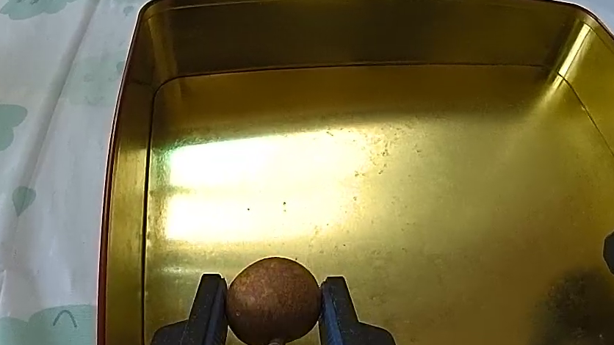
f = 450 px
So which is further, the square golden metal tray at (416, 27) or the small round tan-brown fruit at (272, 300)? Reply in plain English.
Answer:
The square golden metal tray, by depth.
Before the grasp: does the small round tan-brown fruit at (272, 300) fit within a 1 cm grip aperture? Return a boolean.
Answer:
false
